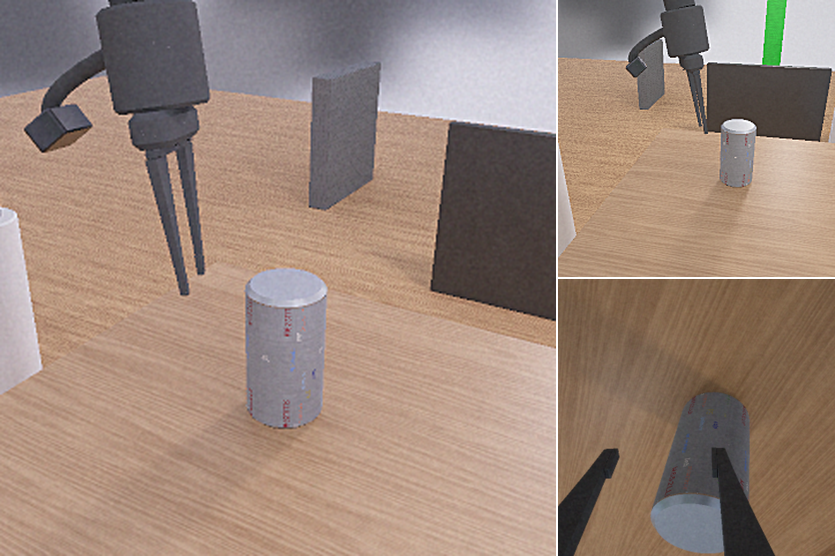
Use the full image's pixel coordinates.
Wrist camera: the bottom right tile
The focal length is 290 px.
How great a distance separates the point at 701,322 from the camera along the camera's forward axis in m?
0.229

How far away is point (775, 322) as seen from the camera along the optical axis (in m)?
0.220

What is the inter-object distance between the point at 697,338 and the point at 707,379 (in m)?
0.039

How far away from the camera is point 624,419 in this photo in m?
0.302

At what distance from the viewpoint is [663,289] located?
0.218 metres

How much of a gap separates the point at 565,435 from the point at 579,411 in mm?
45

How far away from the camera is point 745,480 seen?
20.2cm

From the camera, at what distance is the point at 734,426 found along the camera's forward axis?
0.756 feet

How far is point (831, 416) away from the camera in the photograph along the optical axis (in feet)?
0.864

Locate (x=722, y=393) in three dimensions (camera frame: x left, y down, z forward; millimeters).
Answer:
(-23, -21, 259)

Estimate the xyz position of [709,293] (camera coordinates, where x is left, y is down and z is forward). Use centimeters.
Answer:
(-1.0, -9.1, 21.5)

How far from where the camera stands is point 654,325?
0.774ft

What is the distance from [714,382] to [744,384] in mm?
27
